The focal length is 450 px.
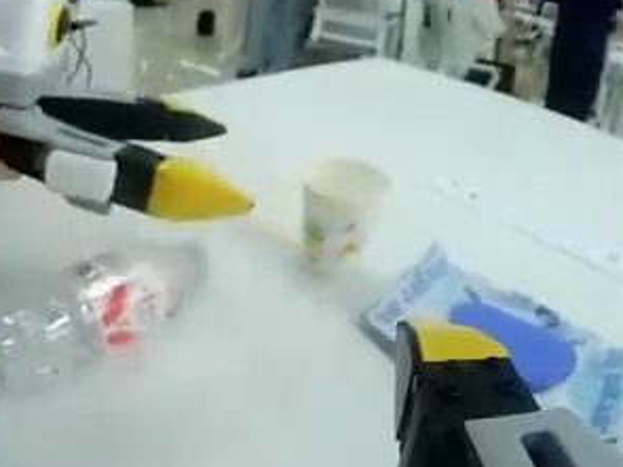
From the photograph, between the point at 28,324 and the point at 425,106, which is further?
the point at 425,106

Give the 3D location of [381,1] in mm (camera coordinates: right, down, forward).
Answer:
(516, -1431, 2583)

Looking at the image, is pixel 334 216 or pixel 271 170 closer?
pixel 334 216

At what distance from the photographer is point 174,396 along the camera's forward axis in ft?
0.822

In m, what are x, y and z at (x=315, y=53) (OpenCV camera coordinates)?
(0.067, -1.302, 3.123)

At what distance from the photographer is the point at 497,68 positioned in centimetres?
227.8

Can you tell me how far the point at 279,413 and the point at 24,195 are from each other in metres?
0.334

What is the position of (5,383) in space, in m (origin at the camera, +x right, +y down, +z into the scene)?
(-0.175, 0.105, 0.219)

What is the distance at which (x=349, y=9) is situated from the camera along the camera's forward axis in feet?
8.703

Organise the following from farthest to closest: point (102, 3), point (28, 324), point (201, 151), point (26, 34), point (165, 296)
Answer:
point (102, 3), point (201, 151), point (165, 296), point (28, 324), point (26, 34)

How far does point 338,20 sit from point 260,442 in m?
2.872

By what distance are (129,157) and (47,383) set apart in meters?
0.156

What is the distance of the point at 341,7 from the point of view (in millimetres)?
2658

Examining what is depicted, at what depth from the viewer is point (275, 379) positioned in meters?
0.277

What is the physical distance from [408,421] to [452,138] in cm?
65.1

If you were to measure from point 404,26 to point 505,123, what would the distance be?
2.486 metres

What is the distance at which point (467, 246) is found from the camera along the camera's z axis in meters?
0.434

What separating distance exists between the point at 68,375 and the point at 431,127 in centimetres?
64.1

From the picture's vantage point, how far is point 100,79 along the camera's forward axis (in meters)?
1.851

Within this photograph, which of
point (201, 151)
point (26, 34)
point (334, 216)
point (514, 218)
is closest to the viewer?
point (26, 34)

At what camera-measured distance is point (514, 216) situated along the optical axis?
491 millimetres

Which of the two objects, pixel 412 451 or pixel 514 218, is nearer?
pixel 412 451

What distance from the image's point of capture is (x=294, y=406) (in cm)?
26.1
